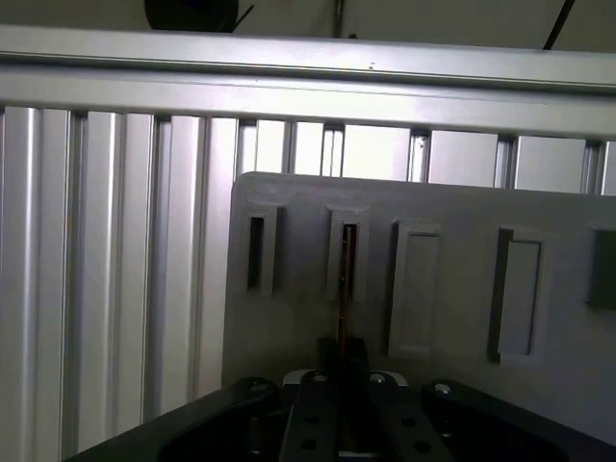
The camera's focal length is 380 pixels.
The distance between the lens and the grey fixture plate at pixel (x=452, y=212) is 6 inches.
Measured from the camera, the spot at (x=575, y=283) is 6 inches away.
The spot at (x=283, y=99) appears at a camera distance of 7 inches.
